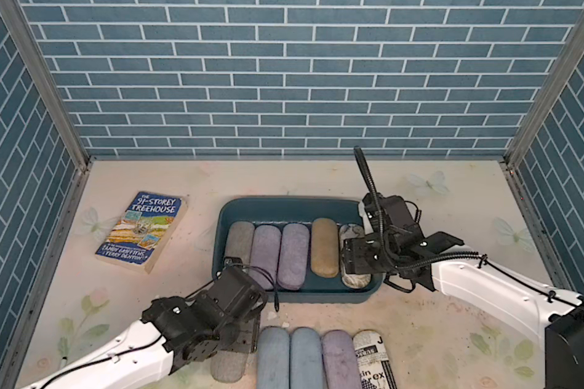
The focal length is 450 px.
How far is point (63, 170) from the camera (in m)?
1.199
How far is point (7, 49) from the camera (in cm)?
94.3
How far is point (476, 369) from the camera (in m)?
0.886
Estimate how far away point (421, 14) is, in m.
0.953
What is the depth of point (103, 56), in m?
1.033
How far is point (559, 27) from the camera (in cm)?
98.0
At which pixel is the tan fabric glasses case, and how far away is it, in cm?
(324, 231), 105.3 cm
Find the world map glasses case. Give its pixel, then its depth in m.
(354, 280), 0.966 m
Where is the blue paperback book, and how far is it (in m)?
(141, 234), 1.043 m
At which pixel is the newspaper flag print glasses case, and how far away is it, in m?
(378, 384), 0.826 m
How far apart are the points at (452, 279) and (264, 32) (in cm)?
65.6
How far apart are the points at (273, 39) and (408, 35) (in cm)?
29.6
